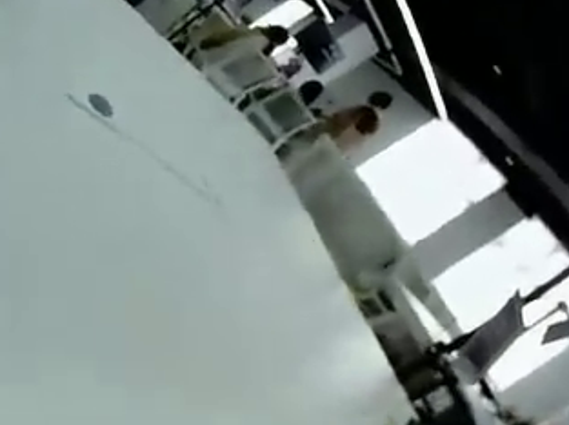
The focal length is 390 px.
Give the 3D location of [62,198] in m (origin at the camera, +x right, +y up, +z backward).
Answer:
(-0.172, 0.017, -0.264)

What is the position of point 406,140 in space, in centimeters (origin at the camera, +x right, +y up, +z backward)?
(182.0, 114.1, -565.2)

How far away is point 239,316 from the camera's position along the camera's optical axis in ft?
1.254

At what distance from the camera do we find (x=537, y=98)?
3188 mm

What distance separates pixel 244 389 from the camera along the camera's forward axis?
30.4cm

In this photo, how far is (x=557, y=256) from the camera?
3970 mm

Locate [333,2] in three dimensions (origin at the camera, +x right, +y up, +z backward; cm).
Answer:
(72.2, 390.4, -631.3)

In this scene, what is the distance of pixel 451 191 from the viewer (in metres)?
5.023

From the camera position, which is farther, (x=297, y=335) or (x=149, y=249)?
(x=297, y=335)

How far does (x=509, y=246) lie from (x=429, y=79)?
2.469m

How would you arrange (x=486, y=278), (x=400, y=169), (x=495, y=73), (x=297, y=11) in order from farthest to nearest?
(x=297, y=11) → (x=400, y=169) → (x=486, y=278) → (x=495, y=73)

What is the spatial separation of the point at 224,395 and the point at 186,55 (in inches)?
109.78

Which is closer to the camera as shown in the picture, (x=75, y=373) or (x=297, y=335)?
(x=75, y=373)

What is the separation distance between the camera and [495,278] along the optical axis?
4.257m

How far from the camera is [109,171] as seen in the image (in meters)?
0.347

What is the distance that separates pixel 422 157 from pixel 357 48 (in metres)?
2.219

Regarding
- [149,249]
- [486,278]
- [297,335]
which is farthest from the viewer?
[486,278]

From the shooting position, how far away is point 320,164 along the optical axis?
3.974ft

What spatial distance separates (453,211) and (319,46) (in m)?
2.910

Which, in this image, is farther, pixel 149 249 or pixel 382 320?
pixel 382 320

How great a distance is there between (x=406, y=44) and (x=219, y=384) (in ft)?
19.793

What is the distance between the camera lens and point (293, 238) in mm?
760

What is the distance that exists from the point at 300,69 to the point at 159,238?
3723 millimetres
